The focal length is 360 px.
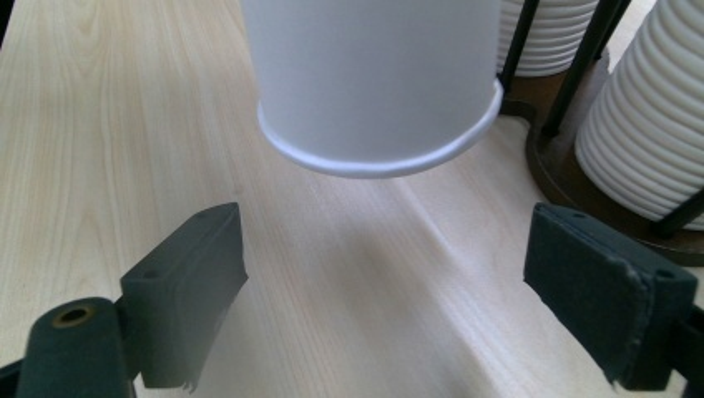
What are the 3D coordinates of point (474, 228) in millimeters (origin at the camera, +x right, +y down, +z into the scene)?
(57, 14, 167)

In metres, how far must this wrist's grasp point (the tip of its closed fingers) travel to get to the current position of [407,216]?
0.06

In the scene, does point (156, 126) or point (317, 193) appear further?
point (156, 126)

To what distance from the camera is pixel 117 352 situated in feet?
0.16

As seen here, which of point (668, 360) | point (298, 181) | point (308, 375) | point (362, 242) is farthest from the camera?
point (298, 181)

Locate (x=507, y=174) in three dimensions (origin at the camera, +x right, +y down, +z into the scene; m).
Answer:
(0.079, -0.012, 0.183)

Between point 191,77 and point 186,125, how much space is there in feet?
0.17

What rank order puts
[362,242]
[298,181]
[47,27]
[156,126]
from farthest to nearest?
1. [47,27]
2. [156,126]
3. [298,181]
4. [362,242]

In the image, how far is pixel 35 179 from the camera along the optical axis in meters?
0.21

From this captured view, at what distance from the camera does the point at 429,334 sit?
5.58 inches

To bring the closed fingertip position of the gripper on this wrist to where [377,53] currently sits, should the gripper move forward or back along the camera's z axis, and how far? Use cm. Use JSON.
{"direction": "back", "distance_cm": 3.1}

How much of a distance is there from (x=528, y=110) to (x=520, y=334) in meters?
0.12

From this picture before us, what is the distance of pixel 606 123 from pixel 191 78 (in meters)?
0.25

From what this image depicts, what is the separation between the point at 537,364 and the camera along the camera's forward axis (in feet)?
0.43

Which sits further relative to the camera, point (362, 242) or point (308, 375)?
point (362, 242)

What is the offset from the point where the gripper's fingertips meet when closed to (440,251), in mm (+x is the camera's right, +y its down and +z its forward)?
(31, 17, 50)

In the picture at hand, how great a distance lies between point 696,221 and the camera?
14.0 centimetres

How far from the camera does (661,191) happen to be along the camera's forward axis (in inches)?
5.38

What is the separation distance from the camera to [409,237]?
16.7cm

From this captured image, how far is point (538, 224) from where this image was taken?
0.08 meters

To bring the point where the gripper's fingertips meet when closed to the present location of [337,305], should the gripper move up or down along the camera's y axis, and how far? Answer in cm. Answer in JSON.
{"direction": "down", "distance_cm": 3.9}

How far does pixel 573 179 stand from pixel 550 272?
0.363ft

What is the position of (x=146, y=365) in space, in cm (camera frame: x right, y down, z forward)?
(-3.4, 2.8, 6.0)

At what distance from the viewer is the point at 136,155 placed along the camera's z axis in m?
0.21

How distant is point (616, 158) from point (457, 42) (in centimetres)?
10.6

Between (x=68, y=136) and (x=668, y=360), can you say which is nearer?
(x=668, y=360)
